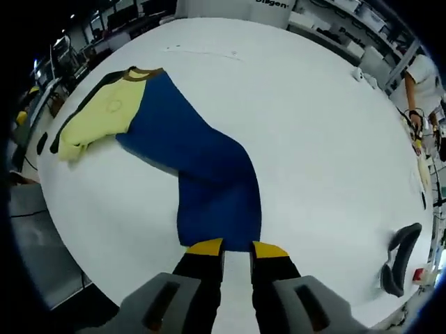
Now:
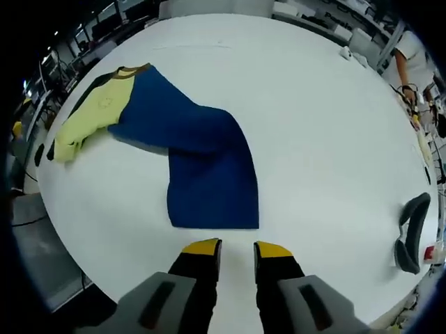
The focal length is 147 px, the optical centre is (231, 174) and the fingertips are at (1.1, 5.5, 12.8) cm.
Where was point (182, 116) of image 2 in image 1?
[193, 138]
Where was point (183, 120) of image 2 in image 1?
[194, 142]
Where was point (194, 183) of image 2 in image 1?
[203, 207]
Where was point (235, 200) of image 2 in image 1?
[239, 224]
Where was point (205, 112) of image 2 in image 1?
[216, 137]
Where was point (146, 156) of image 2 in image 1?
[155, 172]
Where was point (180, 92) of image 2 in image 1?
[192, 109]
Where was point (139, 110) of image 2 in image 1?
[148, 122]
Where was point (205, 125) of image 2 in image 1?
[215, 152]
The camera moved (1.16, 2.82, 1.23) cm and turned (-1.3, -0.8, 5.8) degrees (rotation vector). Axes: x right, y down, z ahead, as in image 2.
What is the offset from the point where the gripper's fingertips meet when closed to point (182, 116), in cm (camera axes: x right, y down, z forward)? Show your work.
Same point in image 1: (193, 138)
Lens distortion: too large to triangulate
Depth ≈ 18.0 cm
Right of the camera ≈ -6.6 cm
Down from the camera ≈ -7.8 cm
From the fingertips = (right, down, depth) − fingertips = (-6.6, -7.8, 18.0) − (1.1, 5.5, 12.8) = (-7.7, -13.3, 5.2) cm
Would the fingertips close on that exact spot? no
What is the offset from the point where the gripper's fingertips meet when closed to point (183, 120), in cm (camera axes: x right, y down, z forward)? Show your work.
Same point in image 1: (194, 142)
Lens distortion: too large to triangulate
Depth ≈ 17.6 cm
Right of the camera ≈ -6.3 cm
Down from the camera ≈ -7.0 cm
From the fingertips = (right, down, depth) − fingertips = (-6.3, -7.0, 17.6) − (1.1, 5.5, 12.8) = (-7.4, -12.5, 4.8) cm
Would the fingertips close on that exact spot? no
